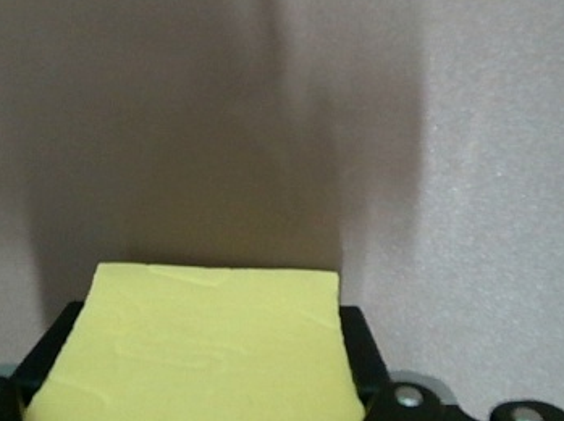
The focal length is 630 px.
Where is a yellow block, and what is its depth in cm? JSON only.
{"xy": [201, 381], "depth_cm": 12.1}
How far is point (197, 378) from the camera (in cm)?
12.1
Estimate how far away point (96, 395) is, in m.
0.116
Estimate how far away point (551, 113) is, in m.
0.143
